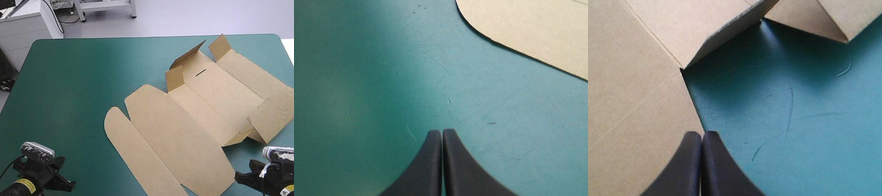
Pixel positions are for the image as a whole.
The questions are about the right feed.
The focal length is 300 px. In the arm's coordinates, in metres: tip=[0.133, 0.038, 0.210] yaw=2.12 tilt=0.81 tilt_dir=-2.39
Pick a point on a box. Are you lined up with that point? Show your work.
Box: at (596, 63)
Spot straight below the gripper: (731, 182)
Error right in the picture ≈ -0.131 m
Error up in the picture ≈ 0.112 m
Picture right, in the arm's axes = (cos(yaw), sin(yaw)) = (cos(2.12), sin(2.12)) = (-0.522, 0.853)
Picture up, in the arm's axes = (-sin(yaw), cos(yaw)) = (-0.853, -0.522)
Move = error right * picture right + error up * picture up = -0.131 * (-0.522, 0.853) + 0.112 * (-0.853, -0.522) = (-0.027, -0.170) m
New position = tip + move = (0.133, 0.038) + (-0.027, -0.170) = (0.106, -0.132) m
Length of the move = sqrt((-0.027)^2 + (-0.170)^2) = 0.172 m
Lined up (within 0.02 m)? 0.172 >= 0.02, so no
